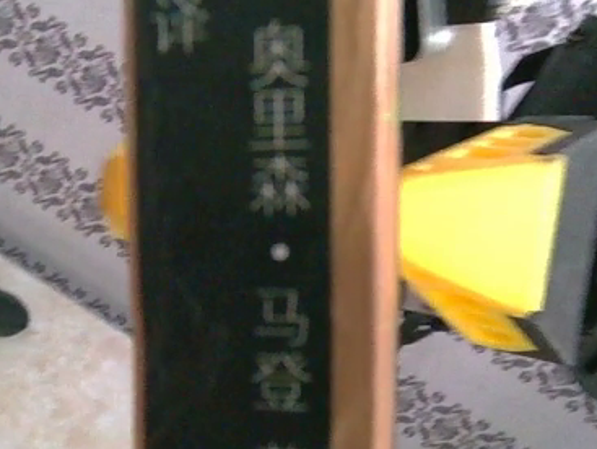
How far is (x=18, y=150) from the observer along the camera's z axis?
2.388ft

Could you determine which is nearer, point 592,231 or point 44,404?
point 592,231

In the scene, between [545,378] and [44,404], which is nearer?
[44,404]

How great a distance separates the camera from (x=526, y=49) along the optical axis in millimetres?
602

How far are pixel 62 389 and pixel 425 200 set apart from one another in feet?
1.70

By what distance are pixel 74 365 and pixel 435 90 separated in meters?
0.49

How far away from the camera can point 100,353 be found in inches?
24.83

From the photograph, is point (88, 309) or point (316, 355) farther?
point (88, 309)

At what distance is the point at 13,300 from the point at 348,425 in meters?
0.63

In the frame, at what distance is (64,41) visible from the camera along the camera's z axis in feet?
2.25

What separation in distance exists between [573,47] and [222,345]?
245 mm

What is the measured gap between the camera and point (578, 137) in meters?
0.15

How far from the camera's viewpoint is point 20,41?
2.276ft

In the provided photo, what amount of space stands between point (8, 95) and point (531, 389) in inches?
26.02

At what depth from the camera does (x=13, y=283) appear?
65.2cm

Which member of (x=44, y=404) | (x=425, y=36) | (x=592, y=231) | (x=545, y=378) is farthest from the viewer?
(x=545, y=378)

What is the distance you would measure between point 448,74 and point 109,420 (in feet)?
1.53

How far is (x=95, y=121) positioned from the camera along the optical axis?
0.70 m

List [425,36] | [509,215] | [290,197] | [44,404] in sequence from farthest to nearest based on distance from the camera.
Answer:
[44,404], [425,36], [509,215], [290,197]

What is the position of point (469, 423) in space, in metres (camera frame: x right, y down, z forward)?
(0.191, 0.224, 0.713)

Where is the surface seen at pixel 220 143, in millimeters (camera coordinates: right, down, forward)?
(-6, -6, 47)

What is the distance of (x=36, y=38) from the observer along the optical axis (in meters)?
0.69

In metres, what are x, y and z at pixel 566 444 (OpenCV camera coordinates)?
(0.294, 0.242, 0.699)
